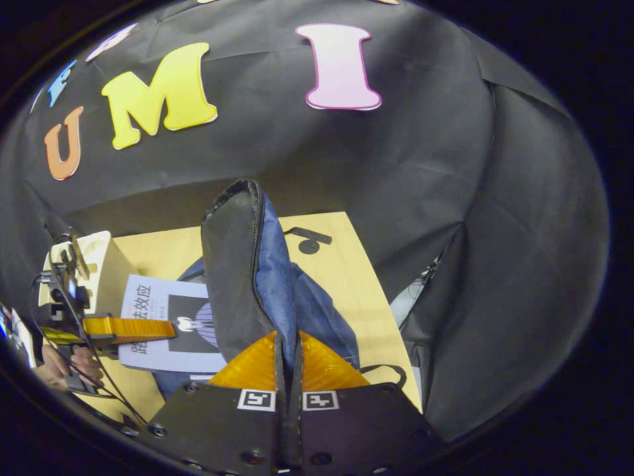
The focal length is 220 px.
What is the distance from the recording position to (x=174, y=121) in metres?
0.394

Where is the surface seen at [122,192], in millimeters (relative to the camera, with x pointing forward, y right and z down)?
(475, -607, -191)

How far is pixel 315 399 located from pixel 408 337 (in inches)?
49.74

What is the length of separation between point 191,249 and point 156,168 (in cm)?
29.7

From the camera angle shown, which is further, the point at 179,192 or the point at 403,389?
the point at 179,192

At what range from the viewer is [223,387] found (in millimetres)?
57

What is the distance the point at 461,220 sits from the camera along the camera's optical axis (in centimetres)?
64.2

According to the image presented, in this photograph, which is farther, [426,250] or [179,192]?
[426,250]

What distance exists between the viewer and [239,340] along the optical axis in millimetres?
137

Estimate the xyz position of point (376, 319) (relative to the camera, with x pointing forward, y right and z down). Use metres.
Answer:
(0.408, 0.127, 0.184)

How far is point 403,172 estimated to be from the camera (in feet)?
1.852

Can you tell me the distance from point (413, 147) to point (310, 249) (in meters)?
0.427

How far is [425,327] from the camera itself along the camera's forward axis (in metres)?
0.953

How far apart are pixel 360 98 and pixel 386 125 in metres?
0.107

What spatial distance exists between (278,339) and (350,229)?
1.817 ft

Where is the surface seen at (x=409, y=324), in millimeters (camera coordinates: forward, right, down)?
(1067, 541, 527)

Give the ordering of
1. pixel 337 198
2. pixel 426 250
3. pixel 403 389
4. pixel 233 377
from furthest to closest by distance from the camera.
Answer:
1. pixel 426 250
2. pixel 337 198
3. pixel 403 389
4. pixel 233 377

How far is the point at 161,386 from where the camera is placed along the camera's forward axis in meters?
0.250

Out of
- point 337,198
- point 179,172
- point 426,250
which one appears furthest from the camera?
point 426,250

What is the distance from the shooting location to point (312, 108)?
41.8cm

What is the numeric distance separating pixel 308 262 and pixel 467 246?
0.567 meters

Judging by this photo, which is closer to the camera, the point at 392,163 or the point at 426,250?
the point at 392,163

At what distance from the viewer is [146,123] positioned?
371 millimetres
